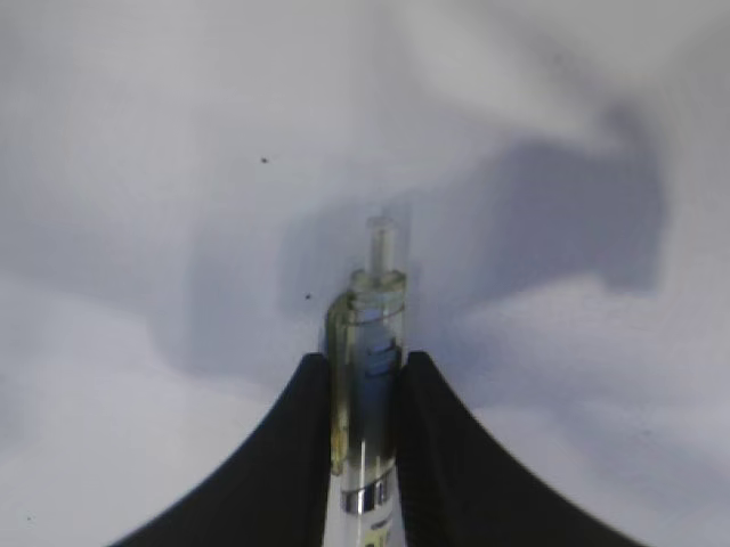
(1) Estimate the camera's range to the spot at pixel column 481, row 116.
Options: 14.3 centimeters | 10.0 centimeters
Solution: 10.0 centimeters
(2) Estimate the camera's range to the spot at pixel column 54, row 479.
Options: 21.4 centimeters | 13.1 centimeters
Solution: 13.1 centimeters
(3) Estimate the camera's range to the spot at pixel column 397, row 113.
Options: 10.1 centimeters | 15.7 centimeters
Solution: 10.1 centimeters
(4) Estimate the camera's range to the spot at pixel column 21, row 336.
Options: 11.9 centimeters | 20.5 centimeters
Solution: 11.9 centimeters
